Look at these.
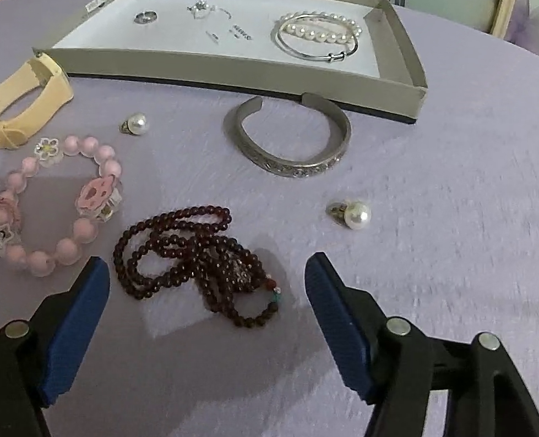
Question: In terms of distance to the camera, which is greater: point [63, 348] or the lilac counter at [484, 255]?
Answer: The lilac counter at [484, 255]

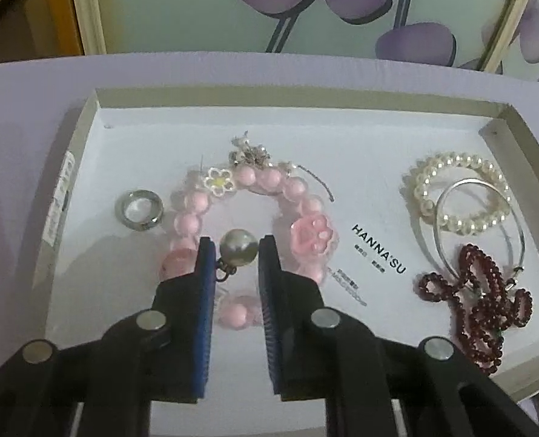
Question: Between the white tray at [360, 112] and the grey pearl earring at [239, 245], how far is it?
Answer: 14.0 centimeters

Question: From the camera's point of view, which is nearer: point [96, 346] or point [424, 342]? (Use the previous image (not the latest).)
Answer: Point [424, 342]

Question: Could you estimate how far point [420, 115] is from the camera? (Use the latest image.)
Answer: 23.3 centimeters

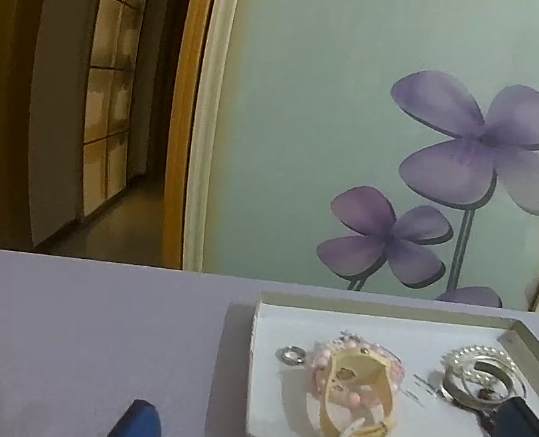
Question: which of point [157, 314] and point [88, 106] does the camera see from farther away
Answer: Point [88, 106]

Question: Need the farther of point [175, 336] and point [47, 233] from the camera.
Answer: Point [47, 233]

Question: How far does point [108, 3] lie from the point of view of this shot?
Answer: 232.2 centimeters

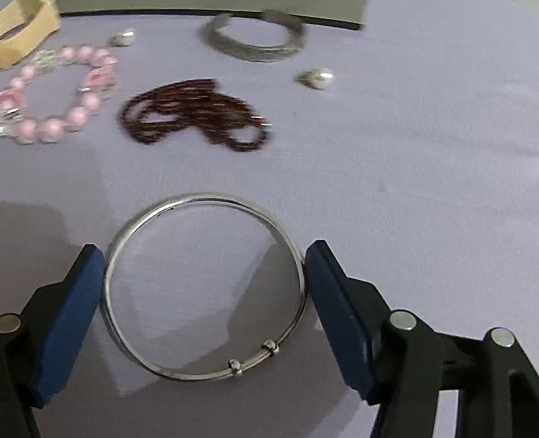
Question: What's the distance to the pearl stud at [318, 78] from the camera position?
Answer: 19.3 centimeters

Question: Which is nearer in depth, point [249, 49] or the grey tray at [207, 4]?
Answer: Point [249, 49]

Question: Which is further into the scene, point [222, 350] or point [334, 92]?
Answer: Point [334, 92]

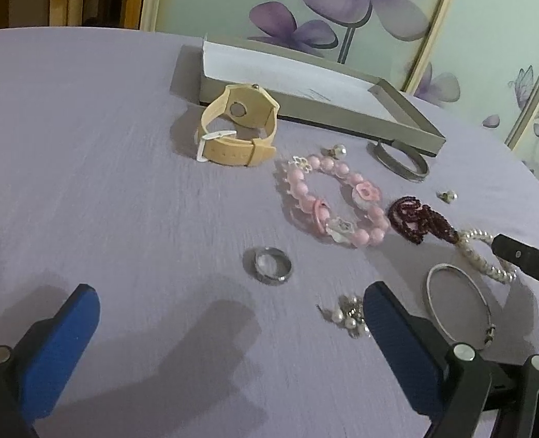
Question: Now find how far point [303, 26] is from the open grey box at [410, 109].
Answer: 50.9 centimeters

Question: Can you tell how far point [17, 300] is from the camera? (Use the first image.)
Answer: 11.8 centimeters

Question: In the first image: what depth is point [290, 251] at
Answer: 14.9 centimeters

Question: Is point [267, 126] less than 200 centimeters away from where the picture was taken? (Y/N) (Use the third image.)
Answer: Y

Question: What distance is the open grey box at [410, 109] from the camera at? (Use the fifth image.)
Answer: 40.7 centimeters

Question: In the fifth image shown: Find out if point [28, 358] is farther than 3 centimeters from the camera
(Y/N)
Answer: Y

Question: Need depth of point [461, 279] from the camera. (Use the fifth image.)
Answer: 20.8 centimeters

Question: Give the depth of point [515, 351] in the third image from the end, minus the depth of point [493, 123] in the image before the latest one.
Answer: 16.5 centimeters

